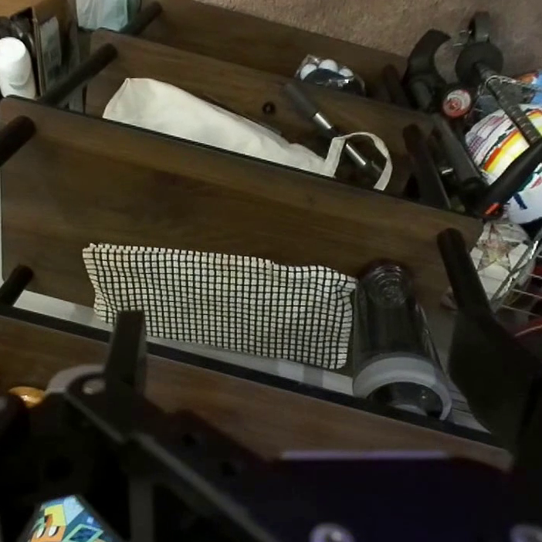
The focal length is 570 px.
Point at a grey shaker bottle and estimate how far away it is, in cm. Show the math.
Position in the image: (386, 339)
Edges: (348, 360), (429, 334)
Apparent span = √((429 - 348)² + (360 - 334)²) = 85 px
Physical span ≈ 9.8 cm
Depth = focal length · physical span / apparent span = 570 · 9.8 / 85 = 65.7 cm
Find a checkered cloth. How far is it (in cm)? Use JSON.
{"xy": [224, 300], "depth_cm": 82.2}
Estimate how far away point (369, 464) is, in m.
0.096
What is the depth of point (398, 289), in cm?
73.3
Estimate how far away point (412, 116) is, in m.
1.049
